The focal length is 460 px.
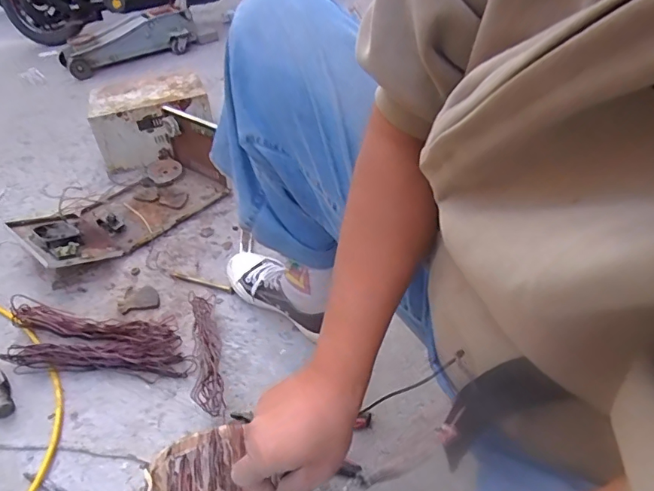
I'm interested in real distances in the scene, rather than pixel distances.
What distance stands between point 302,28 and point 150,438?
1.838 feet

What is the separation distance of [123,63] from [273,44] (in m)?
1.64

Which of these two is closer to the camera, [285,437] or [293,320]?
[285,437]

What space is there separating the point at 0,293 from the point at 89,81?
1158 mm

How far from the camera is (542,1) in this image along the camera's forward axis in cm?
21.5

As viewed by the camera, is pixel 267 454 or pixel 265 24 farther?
pixel 265 24

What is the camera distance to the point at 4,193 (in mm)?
1130

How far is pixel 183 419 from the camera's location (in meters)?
0.66

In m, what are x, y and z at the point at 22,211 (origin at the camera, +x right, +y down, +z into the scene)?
(-0.753, -0.085, 1.090)

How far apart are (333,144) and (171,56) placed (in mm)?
1701

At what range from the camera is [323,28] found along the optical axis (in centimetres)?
45.7

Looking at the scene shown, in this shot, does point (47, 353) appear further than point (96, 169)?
No

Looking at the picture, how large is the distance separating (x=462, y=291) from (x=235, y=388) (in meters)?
0.46

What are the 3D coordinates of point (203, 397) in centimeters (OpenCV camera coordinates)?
(-16.1, 19.8, 59.2)

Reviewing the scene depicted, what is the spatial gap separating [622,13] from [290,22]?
364 millimetres

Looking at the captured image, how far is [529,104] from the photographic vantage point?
0.19 m

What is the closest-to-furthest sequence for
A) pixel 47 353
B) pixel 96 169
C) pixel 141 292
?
pixel 47 353, pixel 141 292, pixel 96 169

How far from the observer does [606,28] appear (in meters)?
0.16

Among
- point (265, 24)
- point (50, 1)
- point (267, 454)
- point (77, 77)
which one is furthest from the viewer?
point (50, 1)

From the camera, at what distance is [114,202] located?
1.07 meters

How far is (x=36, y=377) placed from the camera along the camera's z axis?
68.3 centimetres

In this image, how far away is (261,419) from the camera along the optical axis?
384 mm

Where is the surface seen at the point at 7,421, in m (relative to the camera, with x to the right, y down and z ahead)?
(-0.459, 0.253, 0.633)
